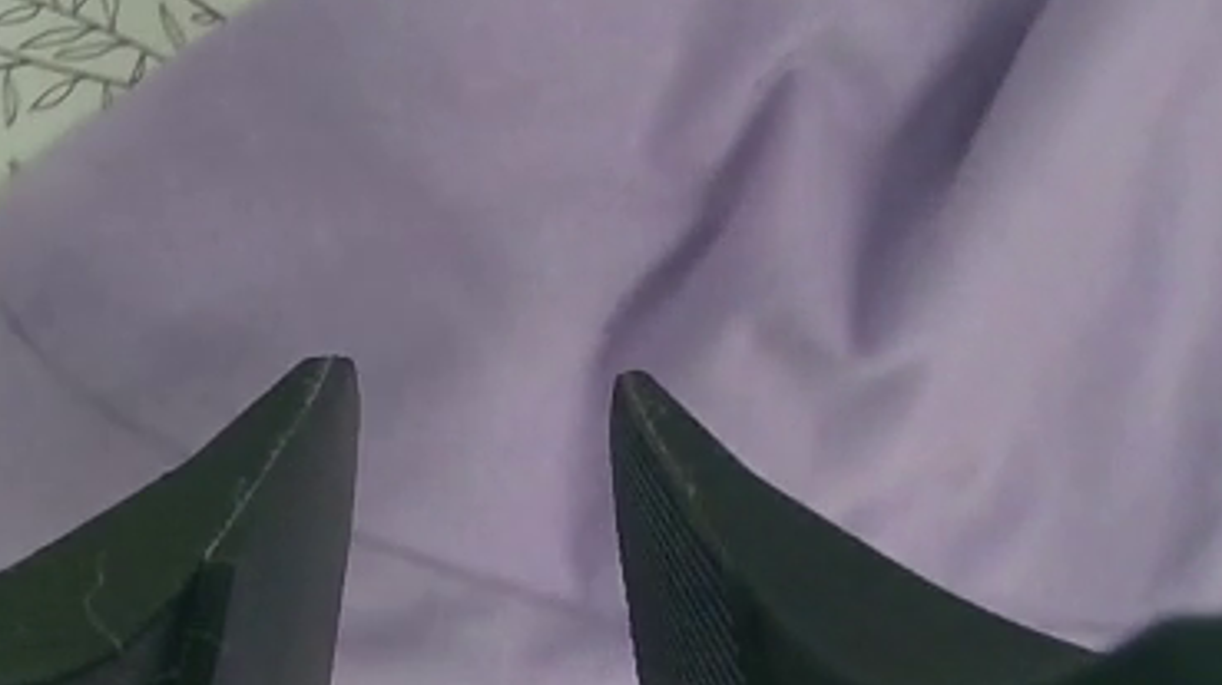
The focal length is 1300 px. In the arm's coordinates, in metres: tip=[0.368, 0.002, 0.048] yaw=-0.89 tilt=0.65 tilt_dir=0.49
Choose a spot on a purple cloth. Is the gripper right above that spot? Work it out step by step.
Purple cloth: pixel (942, 71)
Where the gripper would land: (431, 286)
Error right in the image: about 0.075 m
Error up in the image: about 0.032 m
Image right, in the arm's axes = (cos(yaw), sin(yaw)) = (cos(-0.89), sin(-0.89)) = (0.629, -0.777)
Image up, in the arm's axes = (-sin(yaw), cos(yaw)) = (0.777, 0.629)
Move = error right * image right + error up * image up = 0.075 * (0.629, -0.777) + 0.032 * (0.777, 0.629) = (0.072, -0.038) m
Target = tip + move = (0.368, 0.002) + (0.072, -0.038) = (0.440, -0.036) m
Length of the move = sqrt(0.072^2 + (-0.038)^2) = 0.081 m
Lined up (within 0.02 m)? 0.081 >= 0.02, so no
